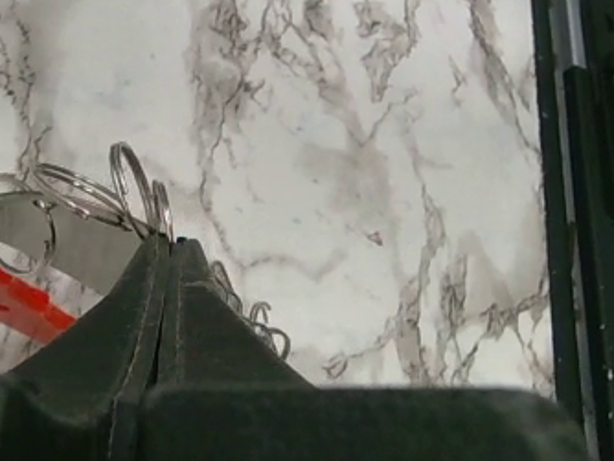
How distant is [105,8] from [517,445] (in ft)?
1.07

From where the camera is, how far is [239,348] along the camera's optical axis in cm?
9.0

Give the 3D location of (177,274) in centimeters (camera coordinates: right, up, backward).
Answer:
(-2.2, -0.7, -11.9)

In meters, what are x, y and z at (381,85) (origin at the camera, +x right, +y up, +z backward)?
(0.040, 0.080, -0.397)

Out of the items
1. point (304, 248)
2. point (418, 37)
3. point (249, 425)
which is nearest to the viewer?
point (249, 425)

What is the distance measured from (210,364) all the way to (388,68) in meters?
0.34

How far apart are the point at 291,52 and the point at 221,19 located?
4.1cm

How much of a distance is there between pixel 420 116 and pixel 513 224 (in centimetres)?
7.7

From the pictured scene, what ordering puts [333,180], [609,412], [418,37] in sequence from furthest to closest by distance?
[418,37]
[609,412]
[333,180]

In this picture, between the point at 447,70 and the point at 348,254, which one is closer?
the point at 348,254

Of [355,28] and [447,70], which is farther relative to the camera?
[447,70]

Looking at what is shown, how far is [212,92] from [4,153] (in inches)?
4.12

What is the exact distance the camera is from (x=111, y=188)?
293mm

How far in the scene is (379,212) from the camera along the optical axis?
1.192ft

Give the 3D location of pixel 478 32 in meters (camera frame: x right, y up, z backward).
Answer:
(0.106, 0.124, -0.458)

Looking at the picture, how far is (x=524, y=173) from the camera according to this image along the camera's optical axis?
429mm

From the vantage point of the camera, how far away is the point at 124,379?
0.08 m

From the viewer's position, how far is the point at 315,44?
38.2 centimetres

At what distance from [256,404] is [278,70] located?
1.120ft

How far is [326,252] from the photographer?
0.34 meters

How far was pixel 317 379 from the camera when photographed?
31.3 cm

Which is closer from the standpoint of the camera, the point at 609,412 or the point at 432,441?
the point at 432,441

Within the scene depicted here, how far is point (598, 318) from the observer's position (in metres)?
0.42
